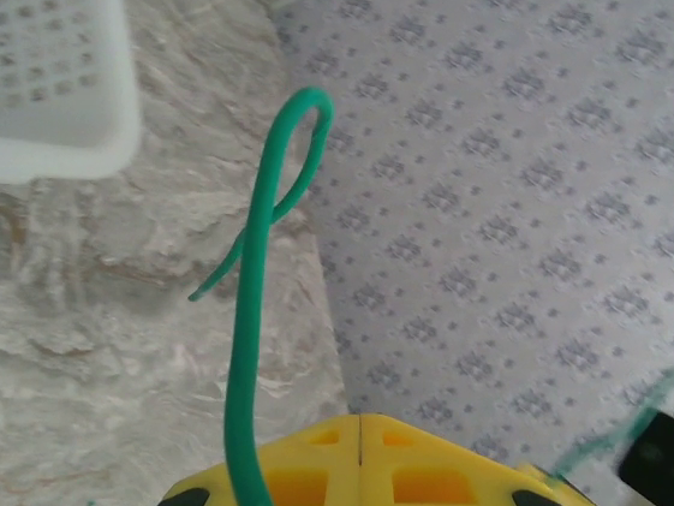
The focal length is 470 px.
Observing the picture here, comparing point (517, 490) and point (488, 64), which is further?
point (488, 64)

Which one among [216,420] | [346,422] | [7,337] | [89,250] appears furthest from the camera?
[216,420]

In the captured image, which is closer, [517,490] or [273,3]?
[517,490]

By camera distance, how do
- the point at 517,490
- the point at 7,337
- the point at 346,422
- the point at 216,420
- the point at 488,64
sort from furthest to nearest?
the point at 488,64
the point at 216,420
the point at 7,337
the point at 346,422
the point at 517,490

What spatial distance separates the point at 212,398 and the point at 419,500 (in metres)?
0.36

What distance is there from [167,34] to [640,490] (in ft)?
1.59

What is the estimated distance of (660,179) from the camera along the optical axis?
1.741ft

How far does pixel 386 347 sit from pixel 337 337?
77mm

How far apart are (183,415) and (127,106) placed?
23.7 cm

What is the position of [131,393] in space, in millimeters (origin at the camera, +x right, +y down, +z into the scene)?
(-141, 97, 325)

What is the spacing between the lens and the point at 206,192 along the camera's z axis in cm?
44.1

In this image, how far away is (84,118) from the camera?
228 mm

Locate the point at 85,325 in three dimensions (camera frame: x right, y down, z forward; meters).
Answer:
(-0.161, 0.046, 0.304)

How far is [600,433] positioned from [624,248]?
23.2 centimetres

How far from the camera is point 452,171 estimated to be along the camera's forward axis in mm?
625

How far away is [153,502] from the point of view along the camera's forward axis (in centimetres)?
32.3

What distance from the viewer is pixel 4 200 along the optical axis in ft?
0.90

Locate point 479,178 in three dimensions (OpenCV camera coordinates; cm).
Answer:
(18.7, -9.7, 61.2)

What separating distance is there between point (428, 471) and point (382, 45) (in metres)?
0.67

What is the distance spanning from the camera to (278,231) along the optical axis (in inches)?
21.45

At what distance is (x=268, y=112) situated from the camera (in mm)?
577

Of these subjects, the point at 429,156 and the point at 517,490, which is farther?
the point at 429,156

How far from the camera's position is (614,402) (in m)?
0.56
